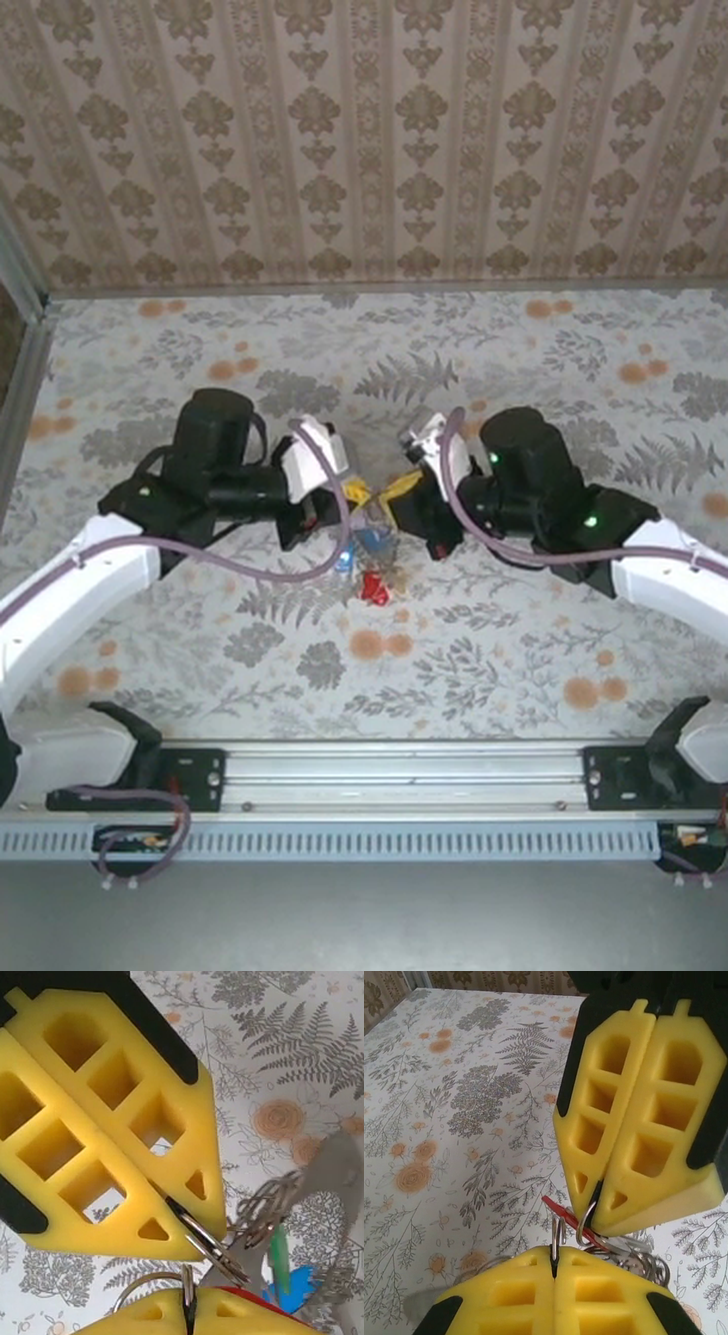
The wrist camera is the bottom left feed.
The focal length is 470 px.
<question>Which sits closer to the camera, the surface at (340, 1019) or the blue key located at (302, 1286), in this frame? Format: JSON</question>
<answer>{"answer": "blue key located at (302, 1286)"}</answer>
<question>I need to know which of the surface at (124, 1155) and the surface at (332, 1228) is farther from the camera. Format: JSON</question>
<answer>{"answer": "surface at (332, 1228)"}</answer>
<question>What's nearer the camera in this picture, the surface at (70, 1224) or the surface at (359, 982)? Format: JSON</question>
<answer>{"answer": "surface at (70, 1224)"}</answer>
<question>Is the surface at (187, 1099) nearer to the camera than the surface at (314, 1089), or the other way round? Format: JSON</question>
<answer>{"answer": "surface at (187, 1099)"}</answer>
